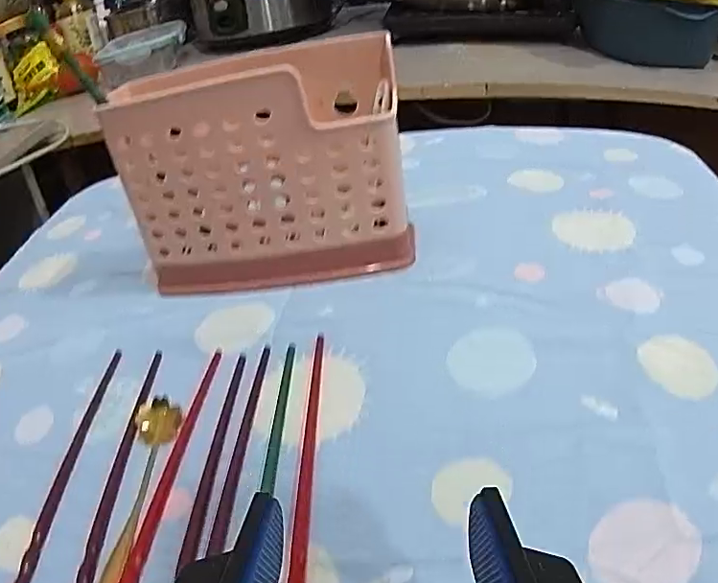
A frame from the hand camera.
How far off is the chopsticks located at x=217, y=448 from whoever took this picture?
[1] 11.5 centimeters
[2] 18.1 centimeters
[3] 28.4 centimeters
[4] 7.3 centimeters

[3]

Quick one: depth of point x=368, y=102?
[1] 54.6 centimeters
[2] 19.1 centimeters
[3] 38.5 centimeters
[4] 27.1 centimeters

[3]

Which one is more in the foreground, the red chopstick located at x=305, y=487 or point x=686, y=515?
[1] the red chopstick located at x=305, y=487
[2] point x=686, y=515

[2]

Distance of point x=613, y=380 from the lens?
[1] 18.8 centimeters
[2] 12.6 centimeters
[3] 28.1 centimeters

[3]

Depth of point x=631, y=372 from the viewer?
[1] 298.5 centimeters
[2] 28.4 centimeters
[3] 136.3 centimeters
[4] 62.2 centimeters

[2]

